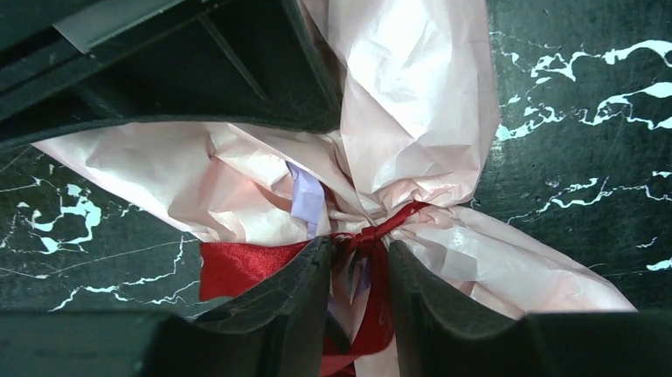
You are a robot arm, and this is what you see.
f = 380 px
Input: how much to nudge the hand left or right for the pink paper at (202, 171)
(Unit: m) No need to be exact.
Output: left: 0.06
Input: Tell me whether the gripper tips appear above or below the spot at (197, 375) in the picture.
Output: above
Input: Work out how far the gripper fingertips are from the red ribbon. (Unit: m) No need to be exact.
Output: 0.05
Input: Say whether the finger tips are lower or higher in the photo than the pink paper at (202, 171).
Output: lower
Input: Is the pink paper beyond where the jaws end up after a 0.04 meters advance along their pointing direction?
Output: no
